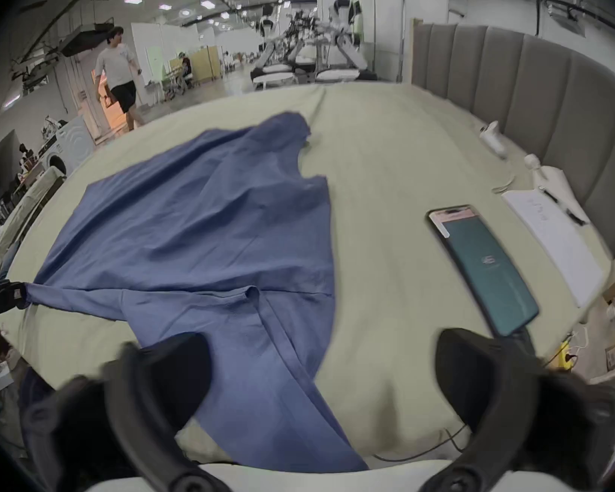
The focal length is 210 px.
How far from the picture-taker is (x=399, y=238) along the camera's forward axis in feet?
0.689

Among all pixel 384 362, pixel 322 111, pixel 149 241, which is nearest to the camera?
pixel 384 362

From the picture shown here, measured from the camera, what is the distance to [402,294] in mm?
171

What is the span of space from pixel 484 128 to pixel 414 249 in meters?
0.487

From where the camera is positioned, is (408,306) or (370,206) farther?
(370,206)

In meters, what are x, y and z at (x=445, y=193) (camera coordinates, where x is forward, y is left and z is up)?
(0.248, -0.189, 0.071)

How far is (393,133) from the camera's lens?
0.372 m

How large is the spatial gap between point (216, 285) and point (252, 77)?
4048 mm

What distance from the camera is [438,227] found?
0.673ft

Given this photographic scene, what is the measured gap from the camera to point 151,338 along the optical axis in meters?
0.182

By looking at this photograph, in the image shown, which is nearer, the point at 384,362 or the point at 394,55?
the point at 384,362

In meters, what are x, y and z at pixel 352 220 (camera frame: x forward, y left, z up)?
(0.232, -0.049, 0.029)

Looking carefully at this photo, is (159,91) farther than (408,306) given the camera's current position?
Yes

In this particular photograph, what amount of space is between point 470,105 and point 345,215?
0.712 metres

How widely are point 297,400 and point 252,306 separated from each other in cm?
8.2

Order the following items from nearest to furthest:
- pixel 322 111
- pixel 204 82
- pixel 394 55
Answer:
pixel 322 111 < pixel 394 55 < pixel 204 82

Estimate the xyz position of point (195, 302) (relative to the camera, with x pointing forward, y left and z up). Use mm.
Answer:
(173, 101, -52)

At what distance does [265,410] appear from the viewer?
0.384 feet

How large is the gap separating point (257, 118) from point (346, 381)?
22.83 inches

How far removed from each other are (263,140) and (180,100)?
6132 mm

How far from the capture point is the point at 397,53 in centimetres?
213.2

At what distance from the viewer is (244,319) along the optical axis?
0.164 meters

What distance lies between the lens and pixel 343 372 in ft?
0.453
